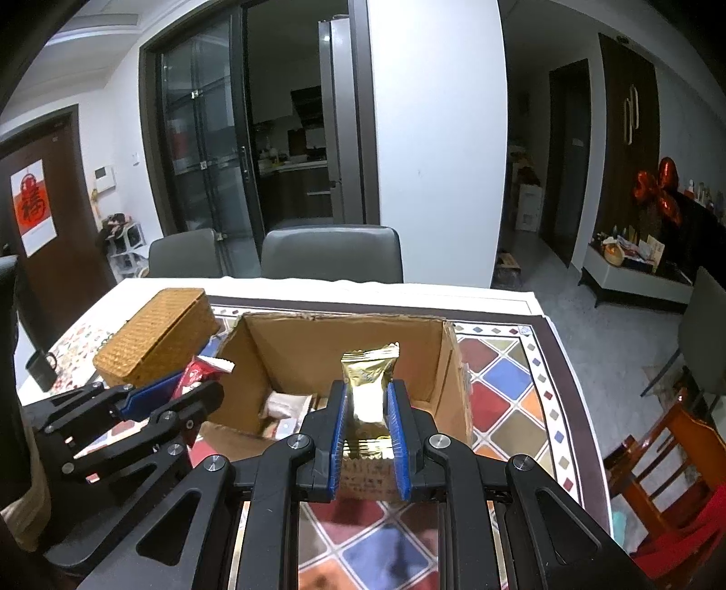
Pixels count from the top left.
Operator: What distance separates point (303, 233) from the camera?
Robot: About 680 millimeters.
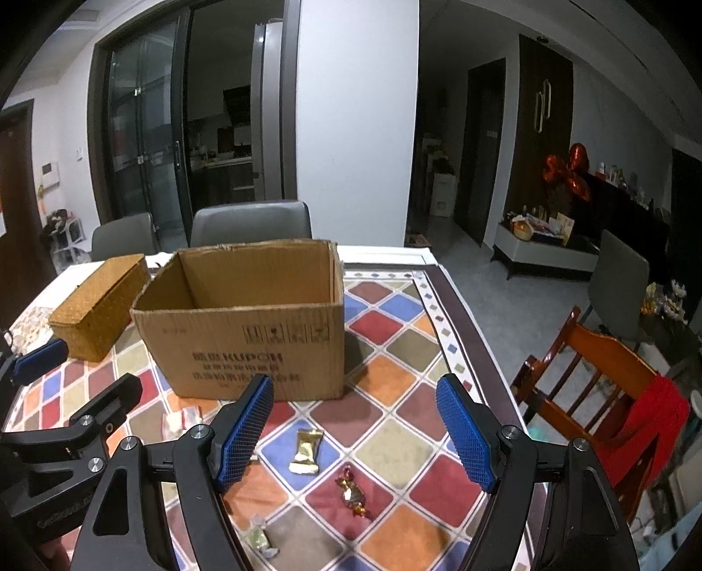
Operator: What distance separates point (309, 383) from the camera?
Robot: About 294 millimeters.
